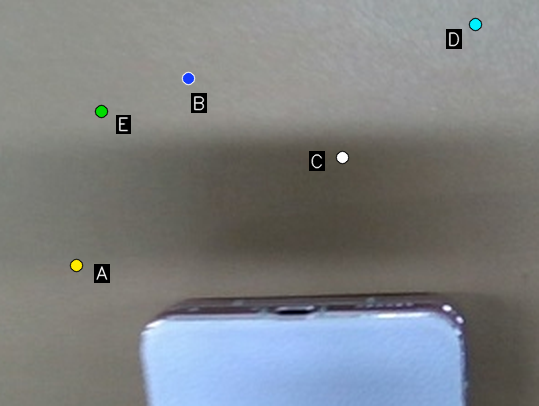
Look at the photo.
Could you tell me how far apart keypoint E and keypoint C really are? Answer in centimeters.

About 5.8 cm.

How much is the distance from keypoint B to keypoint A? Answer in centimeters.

About 5.6 cm.

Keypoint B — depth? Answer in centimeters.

About 16.9 cm.

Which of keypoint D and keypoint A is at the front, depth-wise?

Keypoint D.

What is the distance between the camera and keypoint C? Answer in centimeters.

About 16.6 cm.

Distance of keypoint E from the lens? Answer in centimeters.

About 17.5 cm.

